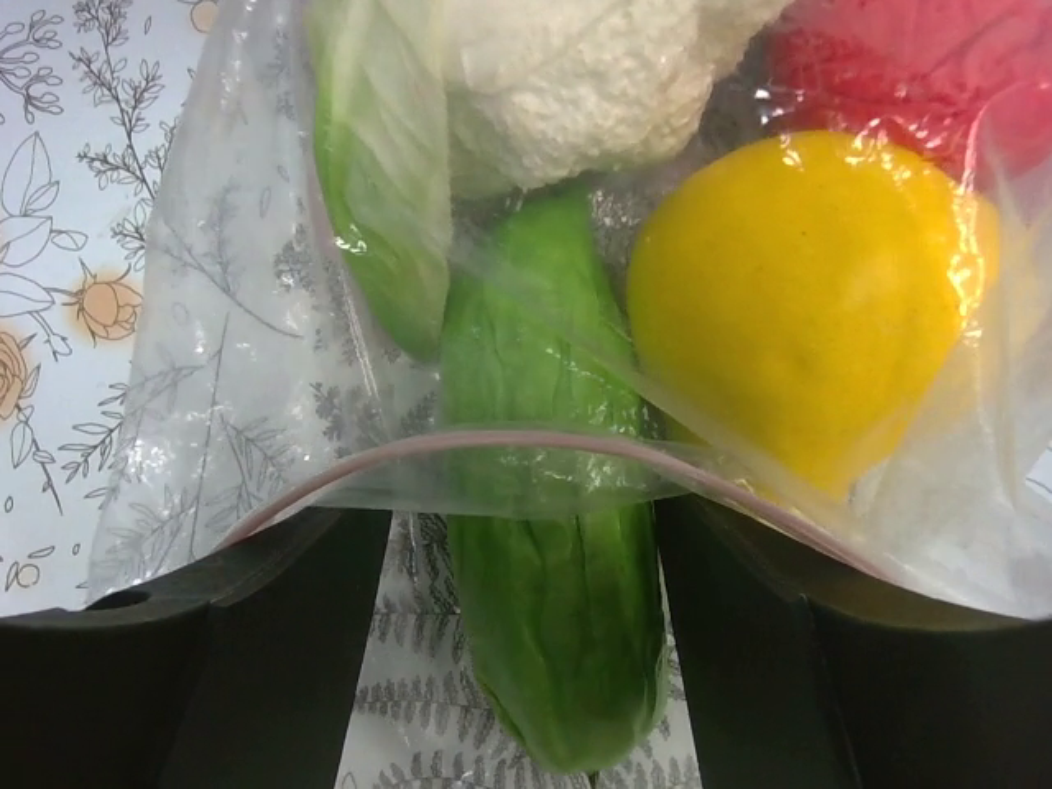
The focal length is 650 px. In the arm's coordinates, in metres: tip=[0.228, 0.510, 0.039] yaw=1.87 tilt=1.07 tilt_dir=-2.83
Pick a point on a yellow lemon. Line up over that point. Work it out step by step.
Yellow lemon: pixel (809, 278)
Where the gripper would land: (520, 484)
Gap right in the picture ≈ 0.053 m
Gap up in the picture ≈ 0.034 m
Picture right, in the arm's axes = (cos(yaw), sin(yaw)) = (cos(1.87), sin(1.87)) = (-0.295, 0.956)
Picture up, in the arm's axes = (-sin(yaw), cos(yaw)) = (-0.956, -0.295)
Move = gap right × picture right + gap up × picture up = 0.053 × (-0.295, 0.956) + 0.034 × (-0.956, -0.295) = (-0.048, 0.041) m
Goal = tip + move = (0.228, 0.510) + (-0.048, 0.041) = (0.180, 0.551) m
Distance to move = √((-0.048)² + 0.041²) = 0.063 m
Lined up before the move (within 0.02 m)? 0.063 ≥ 0.02, so no
